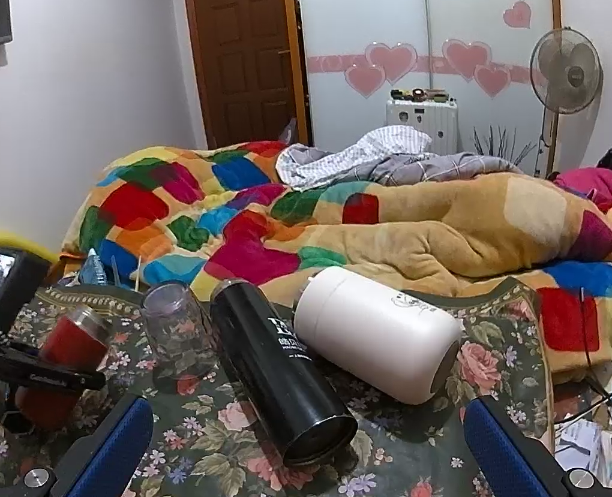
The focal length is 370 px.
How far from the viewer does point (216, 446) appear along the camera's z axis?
281 mm

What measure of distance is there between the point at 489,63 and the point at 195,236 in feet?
6.223

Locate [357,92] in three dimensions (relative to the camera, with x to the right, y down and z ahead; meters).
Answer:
(0.294, -0.919, 2.018)

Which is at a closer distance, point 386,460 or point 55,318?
point 386,460

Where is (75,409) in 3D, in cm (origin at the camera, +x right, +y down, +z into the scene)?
(-25.6, 17.0, 32.4)

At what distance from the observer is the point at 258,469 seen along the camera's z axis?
10.24 inches

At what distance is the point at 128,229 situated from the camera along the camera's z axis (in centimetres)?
76.1

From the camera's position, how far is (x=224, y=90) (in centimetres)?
272.5

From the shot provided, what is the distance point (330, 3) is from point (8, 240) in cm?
199.9

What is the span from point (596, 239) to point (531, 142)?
1.676 m

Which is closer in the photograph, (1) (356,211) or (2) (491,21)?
(1) (356,211)

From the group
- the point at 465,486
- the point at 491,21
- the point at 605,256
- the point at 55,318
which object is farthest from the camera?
the point at 491,21

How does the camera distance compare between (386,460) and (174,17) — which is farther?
(174,17)

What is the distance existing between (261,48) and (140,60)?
0.907 m

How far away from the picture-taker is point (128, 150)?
6.778 feet

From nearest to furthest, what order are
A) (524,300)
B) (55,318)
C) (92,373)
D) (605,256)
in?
1. (92,373)
2. (524,300)
3. (605,256)
4. (55,318)

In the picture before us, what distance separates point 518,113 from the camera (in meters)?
1.830

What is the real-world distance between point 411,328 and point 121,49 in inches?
95.46

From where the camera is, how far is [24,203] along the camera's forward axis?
127.7 cm

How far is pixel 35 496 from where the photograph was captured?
0.177ft

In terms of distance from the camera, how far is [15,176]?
121.4 cm

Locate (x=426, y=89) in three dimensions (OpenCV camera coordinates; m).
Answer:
(0.638, -0.867, 1.790)

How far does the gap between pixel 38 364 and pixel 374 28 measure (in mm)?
2161
